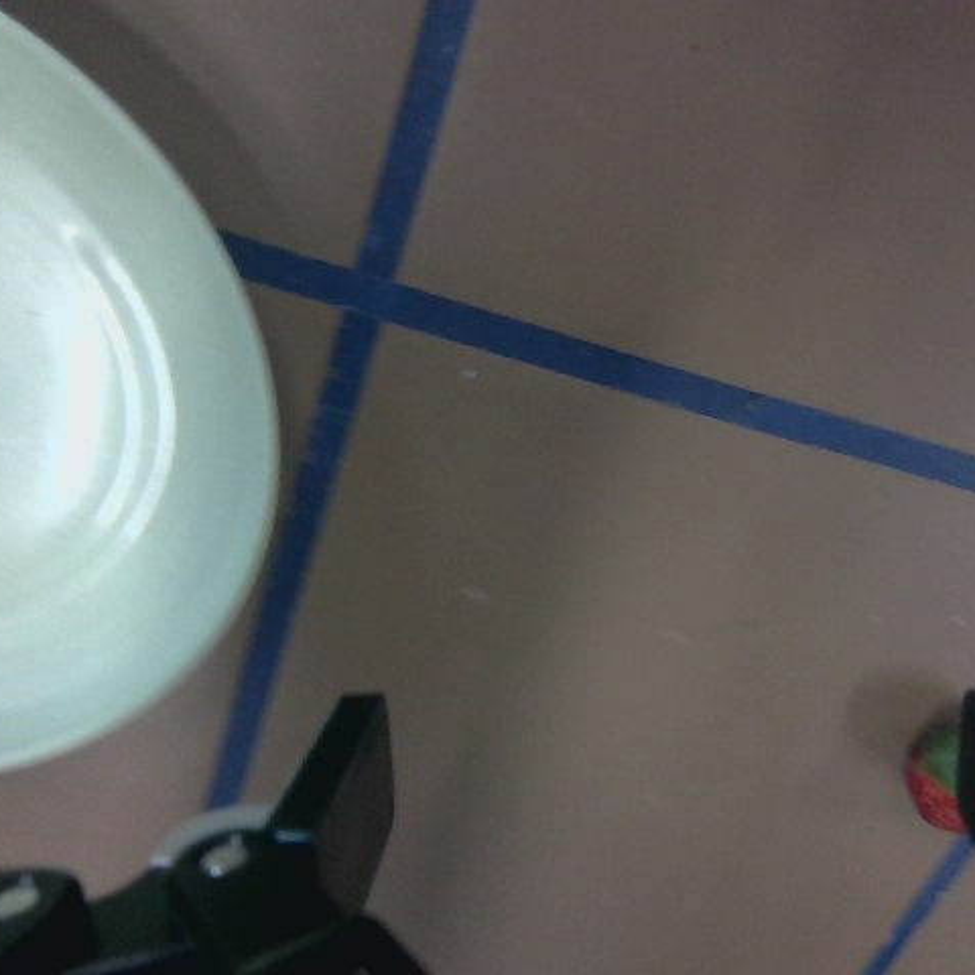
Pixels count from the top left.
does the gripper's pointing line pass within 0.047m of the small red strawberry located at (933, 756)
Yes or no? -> No.
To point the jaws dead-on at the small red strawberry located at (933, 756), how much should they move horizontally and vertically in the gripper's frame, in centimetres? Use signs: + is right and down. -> (8.5, 6.7)
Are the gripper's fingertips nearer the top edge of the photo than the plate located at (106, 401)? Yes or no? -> No.
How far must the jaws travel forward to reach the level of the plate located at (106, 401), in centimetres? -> 7.1
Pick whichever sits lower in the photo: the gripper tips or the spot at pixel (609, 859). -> The spot at pixel (609, 859).
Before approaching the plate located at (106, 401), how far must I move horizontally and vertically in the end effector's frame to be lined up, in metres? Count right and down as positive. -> (-0.129, -0.044)
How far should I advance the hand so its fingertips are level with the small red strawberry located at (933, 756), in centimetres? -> 11.6
